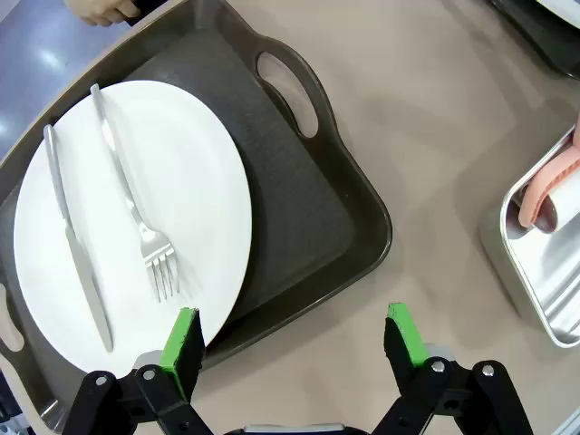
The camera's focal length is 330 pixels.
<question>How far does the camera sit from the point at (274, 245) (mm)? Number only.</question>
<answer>242</answer>
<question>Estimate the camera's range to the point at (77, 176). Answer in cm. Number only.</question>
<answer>26.1</answer>
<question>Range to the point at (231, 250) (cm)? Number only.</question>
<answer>22.4</answer>
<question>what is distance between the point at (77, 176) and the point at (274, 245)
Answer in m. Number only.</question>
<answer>0.196</answer>
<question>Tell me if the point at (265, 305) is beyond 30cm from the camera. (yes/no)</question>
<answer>No.</answer>
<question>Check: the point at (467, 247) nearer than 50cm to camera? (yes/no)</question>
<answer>Yes.</answer>
